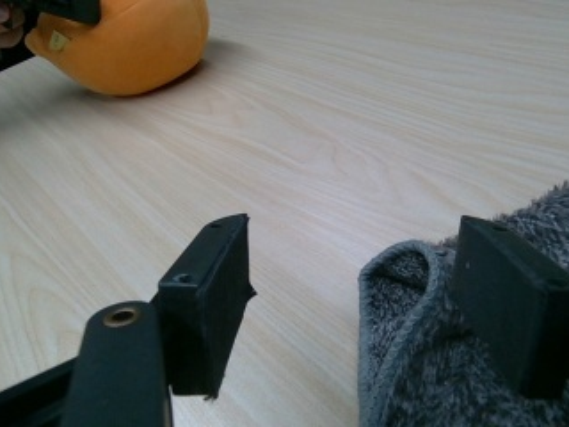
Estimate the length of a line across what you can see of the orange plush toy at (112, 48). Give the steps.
Physical size ≈ 13.9 cm
Opposite edges: (29, 48), (203, 48)
Apparent size = 203 - 29 = 174 px
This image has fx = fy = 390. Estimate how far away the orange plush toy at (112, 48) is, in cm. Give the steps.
Depth = focal length × physical size / apparent size = 390 × 13.9 / 174 = 31.2 cm
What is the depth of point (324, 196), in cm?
22.5
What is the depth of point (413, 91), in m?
0.283
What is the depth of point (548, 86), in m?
0.260
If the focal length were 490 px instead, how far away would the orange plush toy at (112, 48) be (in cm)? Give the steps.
Depth = focal length × physical size / apparent size = 490 × 13.9 / 174 = 39.1 cm
